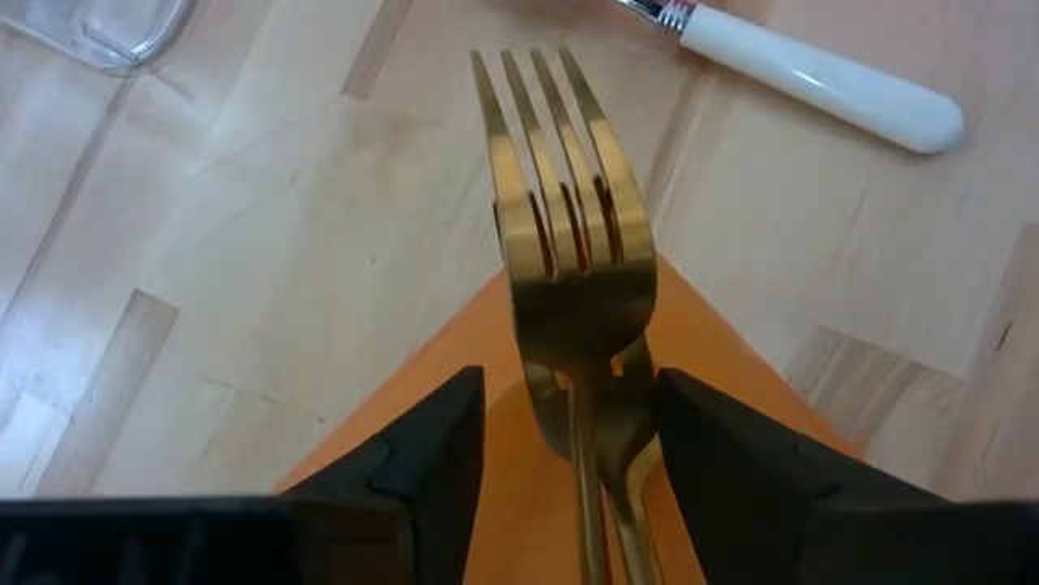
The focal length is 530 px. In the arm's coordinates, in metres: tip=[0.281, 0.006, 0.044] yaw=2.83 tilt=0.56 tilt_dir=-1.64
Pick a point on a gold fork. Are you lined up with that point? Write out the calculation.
Gold fork: pixel (567, 259)
Where the gripper would land: (572, 389)
Gap right in the image ≈ 0.001 m
Gap up in the image ≈ 0.020 m
Image right, in the arm's axes = (cos(yaw), sin(yaw)) = (cos(2.83), sin(2.83)) = (-0.952, 0.307)
Image up, in the arm's axes = (-sin(yaw), cos(yaw)) = (-0.307, -0.952)
Move = gap right × image right + gap up × image up = 0.001 × (-0.952, 0.307) + 0.020 × (-0.307, -0.952) = (-0.007, -0.019) m
Goal = tip + move = (0.281, 0.006) + (-0.007, -0.019) = (0.274, -0.013) m
Distance to move = √((-0.007)² + (-0.019)²) = 0.02025 m
Lined up (within 0.02 m)? 0.02025 ≥ 0.02, so no
